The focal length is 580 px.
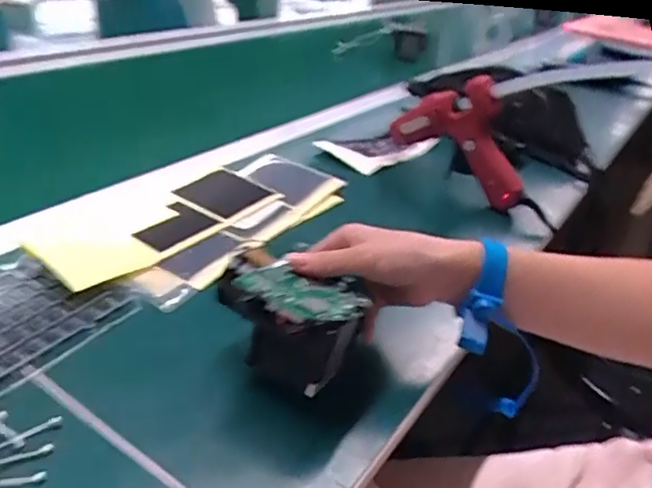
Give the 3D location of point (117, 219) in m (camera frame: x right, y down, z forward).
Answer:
(-0.237, -0.028, 0.660)

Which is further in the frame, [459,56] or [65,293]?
[459,56]

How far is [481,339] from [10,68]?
3.850 ft

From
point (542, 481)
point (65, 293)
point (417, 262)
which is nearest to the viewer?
point (417, 262)

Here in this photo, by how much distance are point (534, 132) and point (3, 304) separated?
0.685 m

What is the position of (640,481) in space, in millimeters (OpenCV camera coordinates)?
(226, 170, 416)

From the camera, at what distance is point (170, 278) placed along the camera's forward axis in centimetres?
47.3

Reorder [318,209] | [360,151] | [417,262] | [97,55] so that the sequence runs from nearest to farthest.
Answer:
1. [417,262]
2. [318,209]
3. [360,151]
4. [97,55]

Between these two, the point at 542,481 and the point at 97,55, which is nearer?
the point at 542,481

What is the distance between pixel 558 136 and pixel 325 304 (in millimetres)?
607

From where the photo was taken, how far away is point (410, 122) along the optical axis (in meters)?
0.731

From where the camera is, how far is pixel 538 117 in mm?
815

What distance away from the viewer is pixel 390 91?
1.125 meters

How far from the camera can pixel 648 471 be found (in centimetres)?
42.3

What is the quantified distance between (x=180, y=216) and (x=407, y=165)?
0.343 meters

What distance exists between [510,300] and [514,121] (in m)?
0.470

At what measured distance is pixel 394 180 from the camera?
73.7 cm

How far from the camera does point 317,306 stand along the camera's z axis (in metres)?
0.347

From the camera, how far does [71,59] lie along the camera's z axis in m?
1.307

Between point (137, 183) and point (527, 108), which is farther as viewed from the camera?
point (527, 108)

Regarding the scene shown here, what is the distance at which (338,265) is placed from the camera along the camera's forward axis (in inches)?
14.98

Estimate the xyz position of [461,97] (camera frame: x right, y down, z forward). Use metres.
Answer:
(0.161, -0.174, 0.689)

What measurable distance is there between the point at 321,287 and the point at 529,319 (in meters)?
0.147
